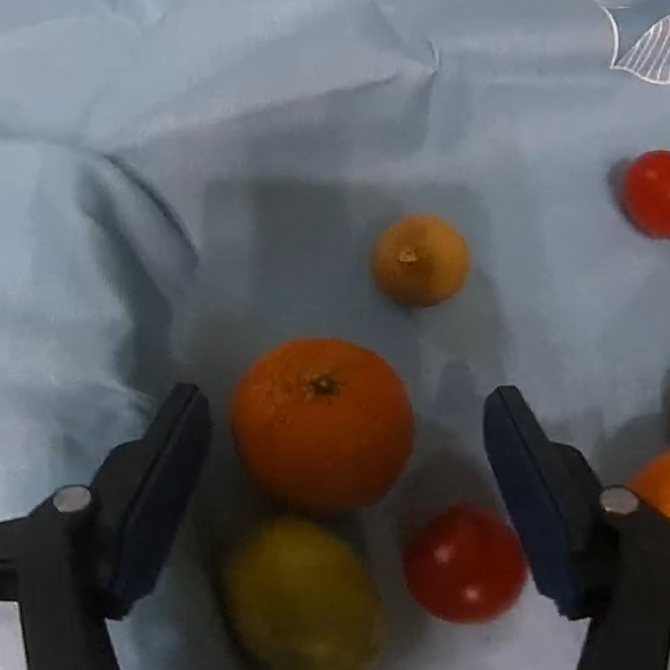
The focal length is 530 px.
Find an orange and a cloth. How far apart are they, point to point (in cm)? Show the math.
Orange: pixel (322, 415), depth ~ 10.4 cm
Cloth: pixel (202, 13), depth ~ 17.6 cm
Offset across the image ~ 13.3 cm
Depth offset = 17.6 - 10.4 = 7.2 cm
Total distance = sqrt(offset across the image**2 + depth offset**2) = sqrt(13.3**2 + 7.2**2) = 15.1 cm
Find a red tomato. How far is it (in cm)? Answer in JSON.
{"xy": [466, 567], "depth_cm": 9.9}
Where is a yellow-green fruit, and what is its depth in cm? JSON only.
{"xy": [303, 603], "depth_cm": 8.7}
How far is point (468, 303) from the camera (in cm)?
15.3
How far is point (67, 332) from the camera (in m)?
0.110
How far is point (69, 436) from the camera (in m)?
0.103
